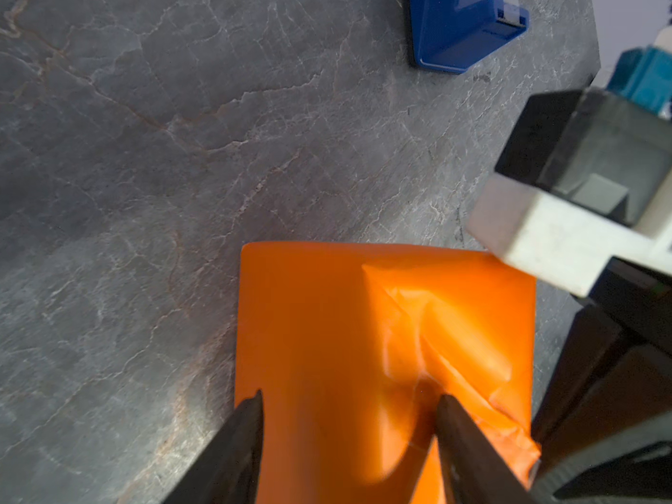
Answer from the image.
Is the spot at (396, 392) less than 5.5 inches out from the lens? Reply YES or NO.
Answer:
YES
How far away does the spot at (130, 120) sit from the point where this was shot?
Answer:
~6.3 inches
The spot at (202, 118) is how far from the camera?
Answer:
~6.9 inches
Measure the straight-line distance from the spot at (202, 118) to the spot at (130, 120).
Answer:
~1.3 inches
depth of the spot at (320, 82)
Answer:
~8.2 inches
